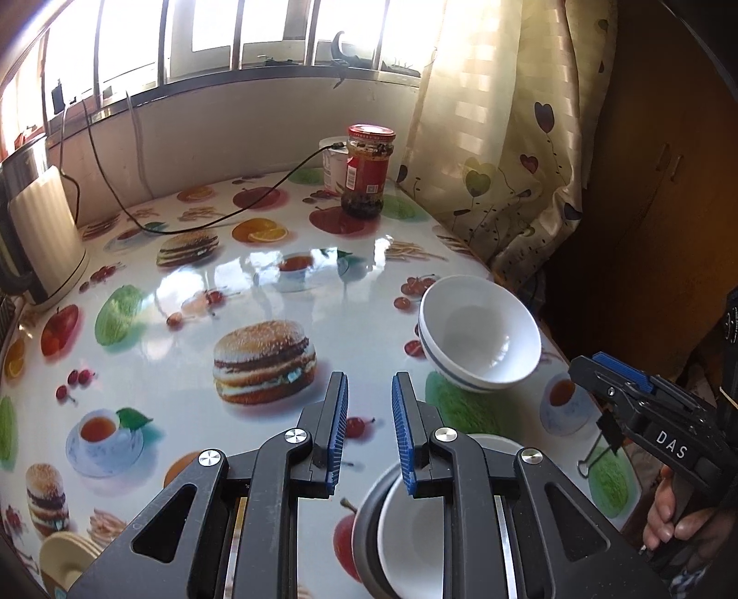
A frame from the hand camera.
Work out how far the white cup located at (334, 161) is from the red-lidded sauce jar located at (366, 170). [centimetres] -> Roughly 8.6 cm in a straight line.
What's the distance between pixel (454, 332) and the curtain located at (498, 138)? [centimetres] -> About 38.9 cm.
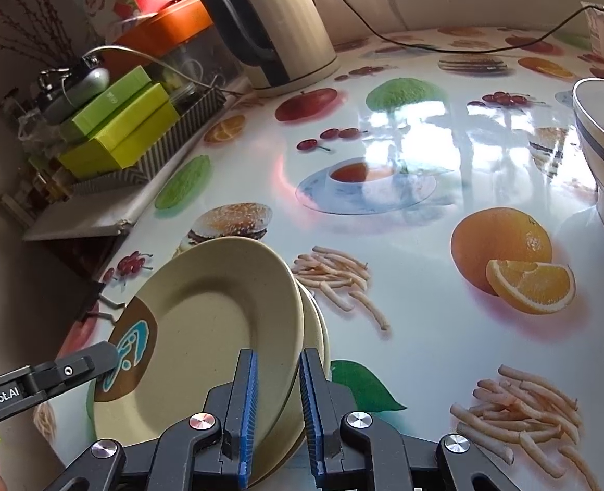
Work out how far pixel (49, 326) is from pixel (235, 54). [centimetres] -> Roughly 100.5 cm in a straight line.
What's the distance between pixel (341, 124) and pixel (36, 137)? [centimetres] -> About 74.4 cm.
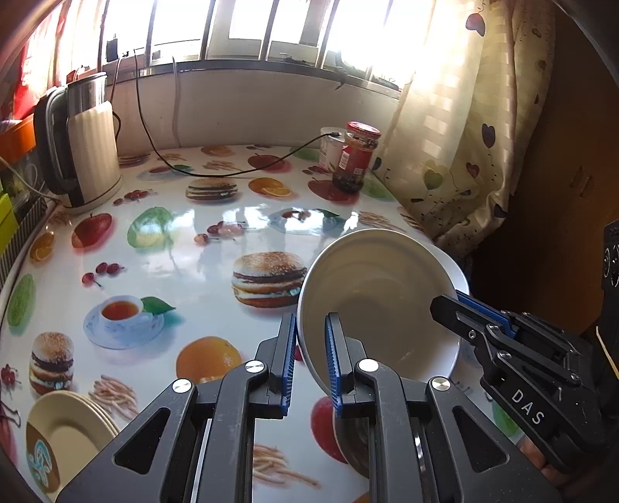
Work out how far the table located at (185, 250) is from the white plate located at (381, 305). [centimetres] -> Roughly 24.3 cm in a straight line.
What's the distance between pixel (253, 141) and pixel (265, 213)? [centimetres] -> About 30.6 cm.
